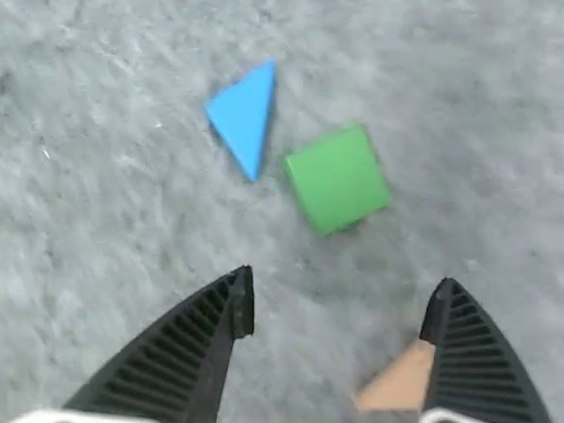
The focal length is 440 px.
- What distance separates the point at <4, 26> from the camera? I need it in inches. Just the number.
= 6.4
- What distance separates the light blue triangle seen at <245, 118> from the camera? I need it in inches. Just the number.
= 6.8
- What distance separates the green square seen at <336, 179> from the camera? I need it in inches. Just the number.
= 7.1
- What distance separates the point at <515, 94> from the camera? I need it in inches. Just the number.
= 8.0
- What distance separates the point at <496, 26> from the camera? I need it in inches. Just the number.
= 7.9
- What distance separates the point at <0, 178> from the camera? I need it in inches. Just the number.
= 6.5
